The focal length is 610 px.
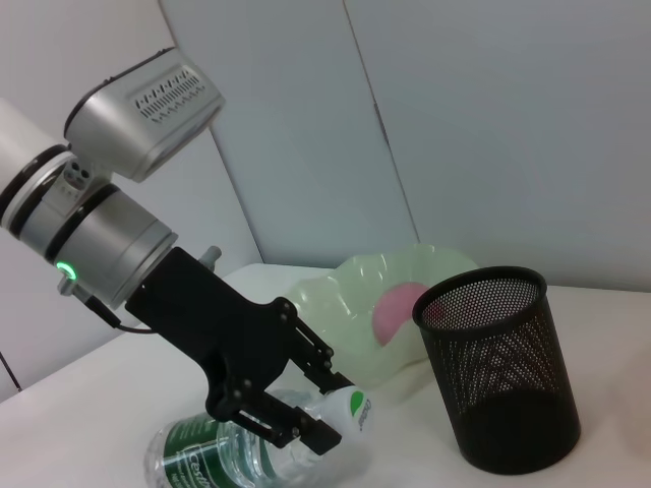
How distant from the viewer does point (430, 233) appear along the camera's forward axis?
0.695m

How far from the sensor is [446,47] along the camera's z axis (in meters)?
0.565

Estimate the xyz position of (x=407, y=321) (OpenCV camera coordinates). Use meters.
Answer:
(0.059, 0.060, 0.484)

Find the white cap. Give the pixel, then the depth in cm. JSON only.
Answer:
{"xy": [357, 404], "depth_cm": 38.1}

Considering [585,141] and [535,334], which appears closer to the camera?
[535,334]

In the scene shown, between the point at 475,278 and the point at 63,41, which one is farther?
the point at 63,41

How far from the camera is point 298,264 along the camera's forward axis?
0.957m

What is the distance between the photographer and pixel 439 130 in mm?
615

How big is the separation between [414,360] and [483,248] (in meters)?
0.173

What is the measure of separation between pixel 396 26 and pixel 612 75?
215 millimetres

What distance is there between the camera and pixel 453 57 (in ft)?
1.848

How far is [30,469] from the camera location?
0.597m

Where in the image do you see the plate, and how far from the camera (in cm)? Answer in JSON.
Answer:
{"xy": [341, 305], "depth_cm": 65.8}

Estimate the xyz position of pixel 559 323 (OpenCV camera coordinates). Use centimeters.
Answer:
(19.1, 6.6, 52.1)

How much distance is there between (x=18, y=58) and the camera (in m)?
0.802

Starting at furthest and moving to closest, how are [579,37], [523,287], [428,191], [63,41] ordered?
[63,41], [428,191], [579,37], [523,287]

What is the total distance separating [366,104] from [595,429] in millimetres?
414

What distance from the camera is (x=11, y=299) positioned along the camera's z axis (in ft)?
2.685

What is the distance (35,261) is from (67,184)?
0.570 m
